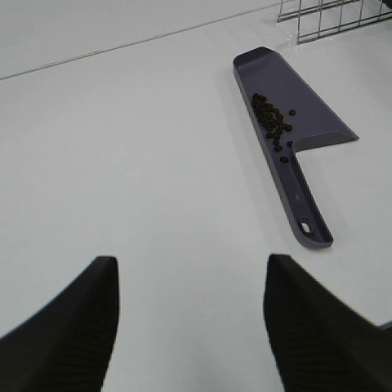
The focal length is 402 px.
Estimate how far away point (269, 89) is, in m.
0.58
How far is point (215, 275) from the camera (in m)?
0.40
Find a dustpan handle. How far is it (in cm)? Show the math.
Position in the image: (306, 216)
Edges: (284, 206), (311, 194)
Size in pixels = sqrt((311 - 284)**2 + (206 - 194)**2) = 30 px
Real size ~ 3.2 cm
Depth = focal length * real size / size in pixels = 402 * 3.2 / 30 = 42.9 cm
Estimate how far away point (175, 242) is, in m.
0.43
